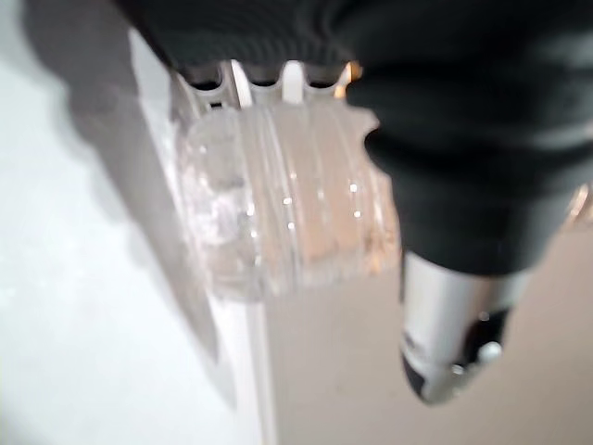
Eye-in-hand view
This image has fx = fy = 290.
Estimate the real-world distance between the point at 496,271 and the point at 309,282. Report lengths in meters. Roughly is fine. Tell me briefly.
roughly 0.06 metres
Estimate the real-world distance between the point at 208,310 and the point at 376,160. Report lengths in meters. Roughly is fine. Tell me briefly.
roughly 0.12 metres
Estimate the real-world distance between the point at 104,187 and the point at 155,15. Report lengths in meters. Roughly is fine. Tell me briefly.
roughly 0.04 metres
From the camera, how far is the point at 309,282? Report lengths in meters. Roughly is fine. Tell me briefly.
About 0.11 metres from the camera.
